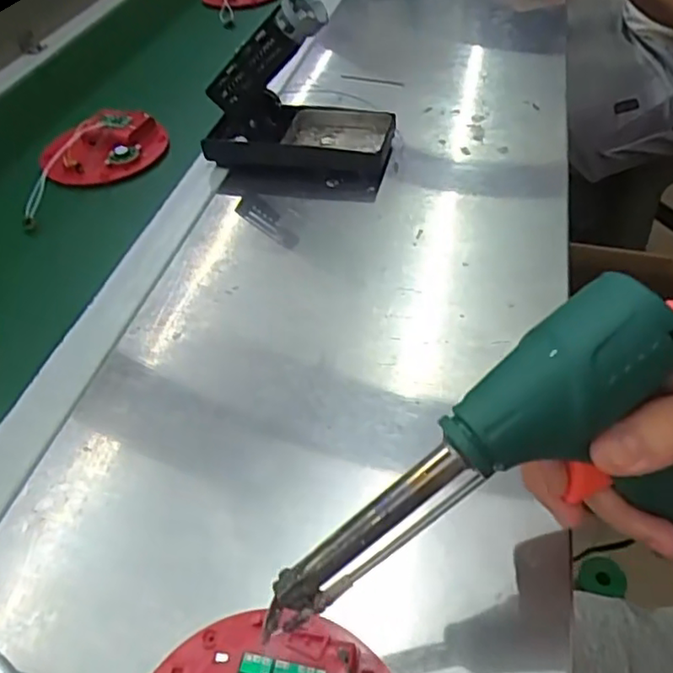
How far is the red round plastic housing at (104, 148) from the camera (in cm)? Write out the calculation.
Edges: (53, 182), (156, 120)
True size: about 12.2 cm
Size in pixels = sqrt((156 - 53)^2 + (182 - 120)^2) = 120 px
Focal length: about 620 px
Depth = focal length * true size / size in pixels = 620 * 12.2 / 120 = 63.0 cm
